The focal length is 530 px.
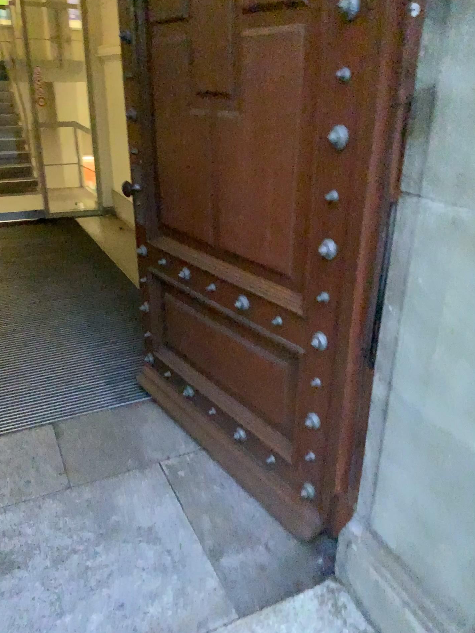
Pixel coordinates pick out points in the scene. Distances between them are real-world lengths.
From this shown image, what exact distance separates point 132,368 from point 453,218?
224 centimetres

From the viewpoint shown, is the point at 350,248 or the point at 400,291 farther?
the point at 350,248

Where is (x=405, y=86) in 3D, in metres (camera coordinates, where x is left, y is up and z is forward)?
(-0.40, 0.55, 1.26)

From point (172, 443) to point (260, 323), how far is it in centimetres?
86

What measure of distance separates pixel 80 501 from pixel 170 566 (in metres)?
0.48

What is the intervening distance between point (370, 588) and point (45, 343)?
244 centimetres

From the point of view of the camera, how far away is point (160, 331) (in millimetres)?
2634

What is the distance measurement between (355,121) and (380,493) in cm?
104

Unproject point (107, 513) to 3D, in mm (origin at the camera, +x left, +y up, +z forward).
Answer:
(489, -744, 2014)

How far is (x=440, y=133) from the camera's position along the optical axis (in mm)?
1138

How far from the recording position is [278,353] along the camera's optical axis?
1.88 meters

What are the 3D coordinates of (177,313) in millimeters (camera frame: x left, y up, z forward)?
(275, 13, 2455)

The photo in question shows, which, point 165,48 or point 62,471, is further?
point 62,471

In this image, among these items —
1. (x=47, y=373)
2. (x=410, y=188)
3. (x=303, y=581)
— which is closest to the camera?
(x=410, y=188)

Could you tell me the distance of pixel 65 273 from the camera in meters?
4.52

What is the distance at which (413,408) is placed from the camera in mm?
1362

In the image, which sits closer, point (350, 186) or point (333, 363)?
point (350, 186)

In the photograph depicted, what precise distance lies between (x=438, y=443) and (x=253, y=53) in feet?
4.08

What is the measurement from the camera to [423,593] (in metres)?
1.42

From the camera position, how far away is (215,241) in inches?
80.4

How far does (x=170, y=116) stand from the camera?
209cm

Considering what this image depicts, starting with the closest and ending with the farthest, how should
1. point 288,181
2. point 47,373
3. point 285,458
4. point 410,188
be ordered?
point 410,188, point 288,181, point 285,458, point 47,373

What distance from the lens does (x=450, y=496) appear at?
129cm
